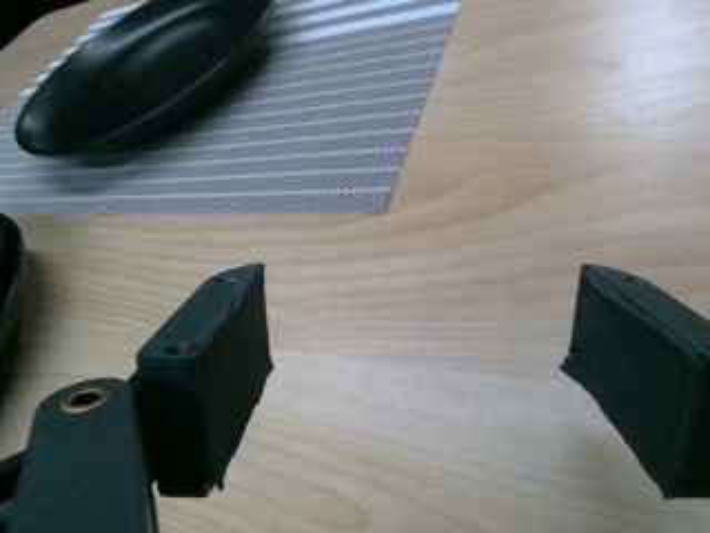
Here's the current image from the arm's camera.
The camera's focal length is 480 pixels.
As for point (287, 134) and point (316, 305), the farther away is point (287, 134).
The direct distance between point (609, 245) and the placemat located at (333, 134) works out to 0.146 m.
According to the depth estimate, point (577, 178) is 0.173 m from the camera.
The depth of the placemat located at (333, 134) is 0.248 m.
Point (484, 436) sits 0.135 m from the camera.
